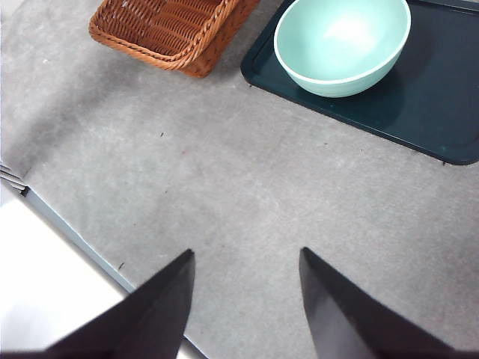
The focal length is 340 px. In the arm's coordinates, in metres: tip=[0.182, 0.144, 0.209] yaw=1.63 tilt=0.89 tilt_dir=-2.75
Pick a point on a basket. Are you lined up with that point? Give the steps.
Basket: pixel (169, 30)
Going straight down, the gripper lands at: (329, 308)
Error right in the image: about -0.172 m
Error up in the image: about 0.355 m
Image right, in the arm's axes = (cos(yaw), sin(yaw)) = (cos(1.63), sin(1.63)) = (-0.059, 0.998)
Image up, in the arm's axes = (-sin(yaw), cos(yaw)) = (-0.998, -0.059)
Move = error right * image right + error up * image up = -0.172 * (-0.059, 0.998) + 0.355 * (-0.998, -0.059) = (-0.344, -0.193) m
New position = tip + move = (0.182, 0.144) + (-0.344, -0.193) = (-0.162, -0.049) m
Distance to move = sqrt((-0.344)^2 + (-0.193)^2) = 0.394 m
Lined up (within 0.02 m)? 0.394 >= 0.02, so no
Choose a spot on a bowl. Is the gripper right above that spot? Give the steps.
Bowl: pixel (340, 44)
Going straight down, the gripper lands at: (329, 308)
Error right in the image: about 0.042 m
Error up in the image: about 0.262 m
Image right, in the arm's axes = (cos(yaw), sin(yaw)) = (cos(1.63), sin(1.63)) = (-0.059, 0.998)
Image up, in the arm's axes = (-sin(yaw), cos(yaw)) = (-0.998, -0.059)
Move = error right * image right + error up * image up = 0.042 * (-0.059, 0.998) + 0.262 * (-0.998, -0.059) = (-0.264, 0.026) m
New position = tip + move = (0.182, 0.144) + (-0.264, 0.026) = (-0.082, 0.170) m
Distance to move = sqrt((-0.264)^2 + 0.026^2) = 0.265 m
Lined up (within 0.02 m)? 0.265 >= 0.02, so no
